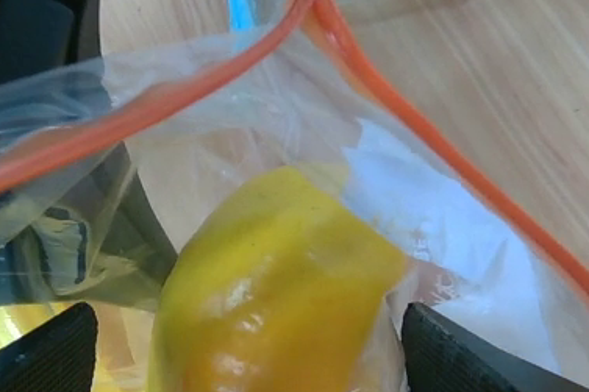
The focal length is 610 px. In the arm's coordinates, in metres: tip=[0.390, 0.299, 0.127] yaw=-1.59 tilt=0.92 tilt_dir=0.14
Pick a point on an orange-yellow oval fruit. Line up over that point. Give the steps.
Orange-yellow oval fruit: at (272, 294)
Going straight down, the gripper lands at: (249, 320)
Error right in the picture ≈ 0.009 m
Error up in the picture ≈ 0.007 m
Picture right, in the arm's axes = (cos(yaw), sin(yaw)) = (cos(-1.59), sin(-1.59)) = (-0.019, -1.000)
Picture up, in the arm's axes = (-sin(yaw), cos(yaw)) = (1.000, -0.019)
Move = error right * picture right + error up * picture up = 0.009 * (-0.019, -1.000) + 0.007 * (1.000, -0.019) = (0.007, -0.009) m
New position = tip + move = (0.390, 0.299) + (0.007, -0.009) = (0.397, 0.290) m
Distance to move = sqrt(0.007^2 + (-0.009)^2) = 0.011 m
Lined up already (within 0.02 m)? 0.011 < 0.02, so yes
